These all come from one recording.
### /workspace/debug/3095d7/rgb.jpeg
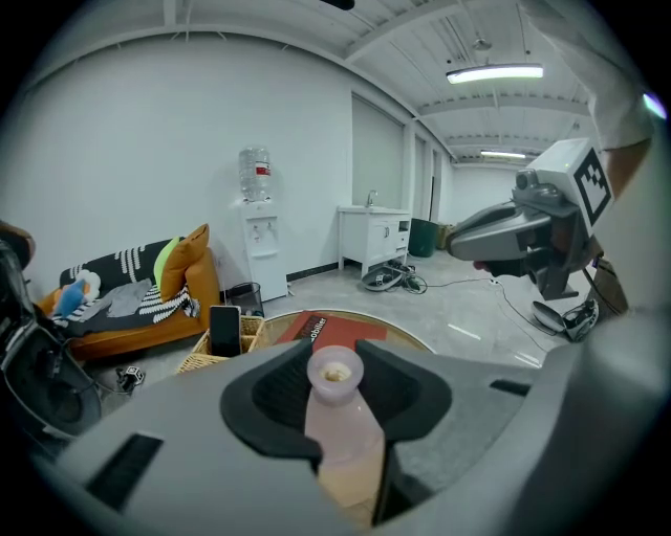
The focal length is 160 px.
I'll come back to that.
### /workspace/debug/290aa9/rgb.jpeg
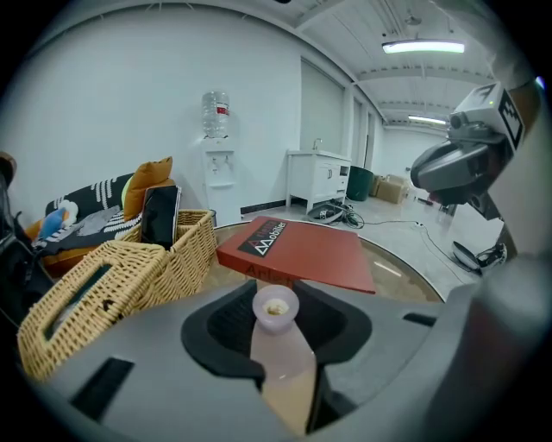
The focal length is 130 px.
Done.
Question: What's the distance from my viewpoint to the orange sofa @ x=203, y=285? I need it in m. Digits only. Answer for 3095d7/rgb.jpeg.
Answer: 0.70

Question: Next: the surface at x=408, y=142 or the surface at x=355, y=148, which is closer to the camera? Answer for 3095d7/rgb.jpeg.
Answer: surface at x=355, y=148

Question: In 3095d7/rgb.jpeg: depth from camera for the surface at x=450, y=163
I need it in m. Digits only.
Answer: 4.03

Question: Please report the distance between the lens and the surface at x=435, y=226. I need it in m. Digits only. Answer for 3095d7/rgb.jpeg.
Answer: 2.32

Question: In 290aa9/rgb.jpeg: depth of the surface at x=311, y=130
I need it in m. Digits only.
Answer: 1.91

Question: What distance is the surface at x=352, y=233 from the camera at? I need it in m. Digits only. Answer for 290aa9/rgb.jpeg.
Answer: 0.27

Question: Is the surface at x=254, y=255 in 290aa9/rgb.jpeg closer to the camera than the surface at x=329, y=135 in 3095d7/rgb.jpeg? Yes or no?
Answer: yes

